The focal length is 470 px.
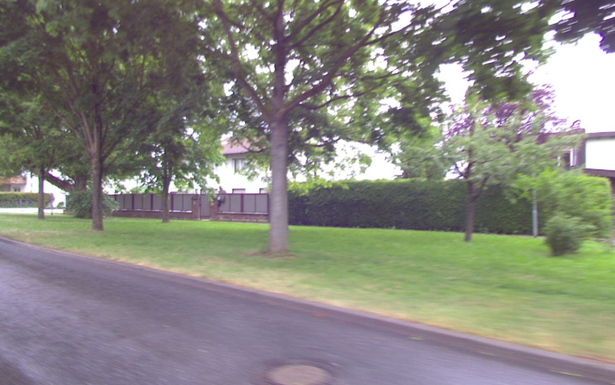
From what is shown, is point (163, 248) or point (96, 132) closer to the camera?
point (163, 248)

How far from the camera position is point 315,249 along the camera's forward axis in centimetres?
1169

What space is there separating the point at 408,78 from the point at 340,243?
496 cm

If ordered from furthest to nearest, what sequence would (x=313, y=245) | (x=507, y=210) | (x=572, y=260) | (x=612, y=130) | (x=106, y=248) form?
(x=612, y=130), (x=507, y=210), (x=313, y=245), (x=106, y=248), (x=572, y=260)

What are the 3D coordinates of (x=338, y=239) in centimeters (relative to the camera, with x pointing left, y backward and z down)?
(-101, -1525, 147)

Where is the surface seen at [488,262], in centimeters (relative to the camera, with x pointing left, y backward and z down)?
(-379, -988, 142)

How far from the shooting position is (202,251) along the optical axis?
10.8 metres

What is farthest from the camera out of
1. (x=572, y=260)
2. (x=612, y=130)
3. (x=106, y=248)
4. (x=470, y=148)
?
(x=612, y=130)

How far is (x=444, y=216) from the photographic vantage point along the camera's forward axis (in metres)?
22.8

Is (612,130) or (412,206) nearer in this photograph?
(412,206)

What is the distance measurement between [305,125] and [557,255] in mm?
7200

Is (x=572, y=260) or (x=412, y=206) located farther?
(x=412, y=206)

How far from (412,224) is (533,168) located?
9.24 m

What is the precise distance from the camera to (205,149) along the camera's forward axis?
83.9ft

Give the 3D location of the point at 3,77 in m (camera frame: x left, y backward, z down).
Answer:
(10.61, -16.65, -3.90)

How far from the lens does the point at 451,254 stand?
1129 cm

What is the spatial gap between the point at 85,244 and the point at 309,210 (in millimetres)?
16183

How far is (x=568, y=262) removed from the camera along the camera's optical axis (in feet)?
32.9

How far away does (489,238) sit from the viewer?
57.4 ft

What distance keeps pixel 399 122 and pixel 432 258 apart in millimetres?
3847

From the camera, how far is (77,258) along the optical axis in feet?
33.5

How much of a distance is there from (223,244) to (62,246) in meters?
3.87

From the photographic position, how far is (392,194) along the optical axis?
2448 cm
